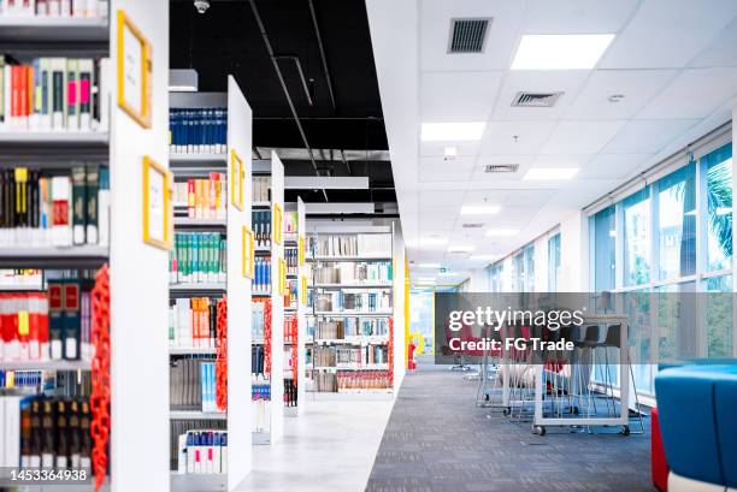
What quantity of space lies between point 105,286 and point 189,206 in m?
2.43

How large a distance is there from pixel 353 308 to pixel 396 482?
20.7 ft

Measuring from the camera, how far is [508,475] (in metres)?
5.80

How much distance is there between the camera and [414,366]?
20.8m

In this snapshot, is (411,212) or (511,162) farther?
(411,212)

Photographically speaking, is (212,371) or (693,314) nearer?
(212,371)

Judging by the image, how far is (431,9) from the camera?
4.97 m

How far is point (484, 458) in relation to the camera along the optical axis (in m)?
6.55

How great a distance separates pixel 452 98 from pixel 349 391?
5.98 meters

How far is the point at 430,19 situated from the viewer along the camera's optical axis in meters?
5.14

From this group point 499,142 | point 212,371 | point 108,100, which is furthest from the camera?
point 499,142

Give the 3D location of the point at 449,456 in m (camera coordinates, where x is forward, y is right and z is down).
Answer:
(6.68, 0.67, 1.74)

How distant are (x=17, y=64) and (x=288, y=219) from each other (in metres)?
6.23

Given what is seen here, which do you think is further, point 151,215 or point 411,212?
point 411,212

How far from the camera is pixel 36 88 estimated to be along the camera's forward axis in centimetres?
302

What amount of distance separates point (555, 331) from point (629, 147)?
211 centimetres

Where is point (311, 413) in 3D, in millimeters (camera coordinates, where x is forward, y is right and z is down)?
(9875, -697, 2040)

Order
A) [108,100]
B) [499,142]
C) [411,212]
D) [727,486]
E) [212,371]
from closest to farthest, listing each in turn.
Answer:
1. [108,100]
2. [727,486]
3. [212,371]
4. [499,142]
5. [411,212]

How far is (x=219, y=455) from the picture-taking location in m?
5.14

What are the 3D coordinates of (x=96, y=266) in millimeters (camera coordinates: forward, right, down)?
(3199, -1072, 81)

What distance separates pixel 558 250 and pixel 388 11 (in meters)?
11.5

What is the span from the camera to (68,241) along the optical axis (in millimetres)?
2930

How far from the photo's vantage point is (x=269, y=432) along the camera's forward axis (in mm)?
7238
